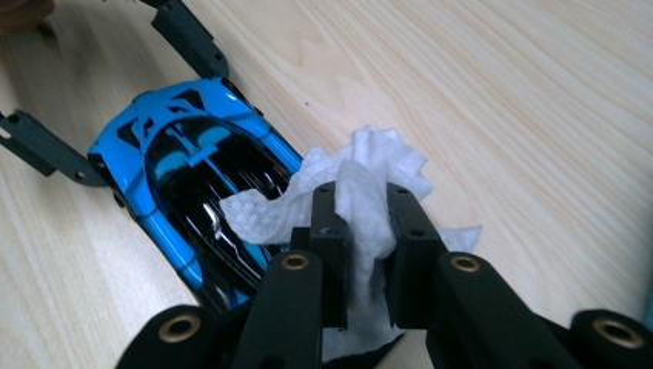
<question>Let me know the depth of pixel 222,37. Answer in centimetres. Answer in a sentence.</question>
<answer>Its depth is about 19.8 cm.</answer>
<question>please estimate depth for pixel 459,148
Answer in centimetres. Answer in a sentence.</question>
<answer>That's 16.7 cm.</answer>
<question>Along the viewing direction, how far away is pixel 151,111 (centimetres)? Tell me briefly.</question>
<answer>Somewhere near 14.5 cm.</answer>
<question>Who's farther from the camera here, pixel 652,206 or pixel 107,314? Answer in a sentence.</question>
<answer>Pixel 652,206 is more distant.</answer>
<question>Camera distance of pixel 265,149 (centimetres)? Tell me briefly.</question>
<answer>Roughly 13.6 cm.</answer>
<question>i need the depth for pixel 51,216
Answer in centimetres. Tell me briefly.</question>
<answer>Maybe 14.3 cm.</answer>
